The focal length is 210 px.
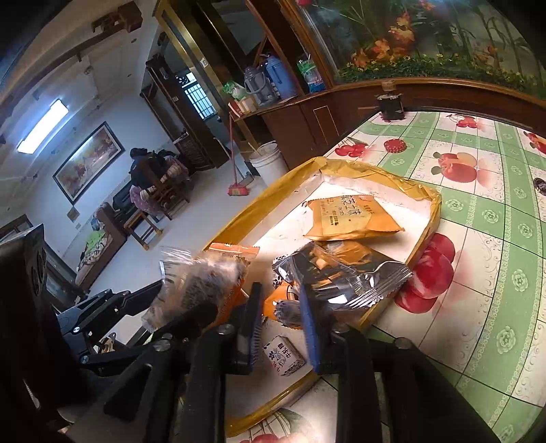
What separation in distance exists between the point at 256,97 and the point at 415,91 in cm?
112.8

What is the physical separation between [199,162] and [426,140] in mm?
4076

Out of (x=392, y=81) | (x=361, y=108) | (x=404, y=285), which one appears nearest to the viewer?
(x=404, y=285)

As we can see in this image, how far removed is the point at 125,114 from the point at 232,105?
3.712m

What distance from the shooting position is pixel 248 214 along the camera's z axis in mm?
259

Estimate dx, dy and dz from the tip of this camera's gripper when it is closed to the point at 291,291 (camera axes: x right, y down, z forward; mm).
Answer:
(10, 10, 40)

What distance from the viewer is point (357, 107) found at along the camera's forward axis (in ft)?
3.389

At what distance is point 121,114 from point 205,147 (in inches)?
99.39

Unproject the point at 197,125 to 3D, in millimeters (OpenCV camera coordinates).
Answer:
(-1391, -1879, 3070)

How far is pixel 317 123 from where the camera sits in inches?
48.64

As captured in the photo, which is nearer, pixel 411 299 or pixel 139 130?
pixel 411 299

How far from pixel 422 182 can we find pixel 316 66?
1.236m

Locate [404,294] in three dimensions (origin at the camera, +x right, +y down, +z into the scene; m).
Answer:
(0.104, 0.049, 0.147)

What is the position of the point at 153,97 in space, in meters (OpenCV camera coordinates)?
(-2.716, -2.986, 3.233)

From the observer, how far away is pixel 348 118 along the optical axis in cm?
113.8

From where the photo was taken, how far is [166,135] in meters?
3.913

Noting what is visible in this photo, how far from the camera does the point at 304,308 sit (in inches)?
4.02

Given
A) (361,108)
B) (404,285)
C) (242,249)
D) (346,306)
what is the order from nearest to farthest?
(346,306), (404,285), (242,249), (361,108)

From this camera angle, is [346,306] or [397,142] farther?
[397,142]

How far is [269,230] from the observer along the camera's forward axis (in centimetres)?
27.9

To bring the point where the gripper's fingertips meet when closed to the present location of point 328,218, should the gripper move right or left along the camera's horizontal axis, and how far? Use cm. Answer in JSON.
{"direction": "right", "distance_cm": 4.0}

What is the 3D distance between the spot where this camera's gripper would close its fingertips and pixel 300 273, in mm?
28

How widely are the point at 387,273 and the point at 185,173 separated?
3.457 meters

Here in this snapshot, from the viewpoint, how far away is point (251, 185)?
2.290 metres

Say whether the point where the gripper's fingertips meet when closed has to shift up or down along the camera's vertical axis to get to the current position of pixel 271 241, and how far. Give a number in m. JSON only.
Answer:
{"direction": "up", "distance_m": 0.028}

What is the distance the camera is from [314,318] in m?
0.090

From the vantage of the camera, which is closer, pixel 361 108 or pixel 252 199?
pixel 361 108
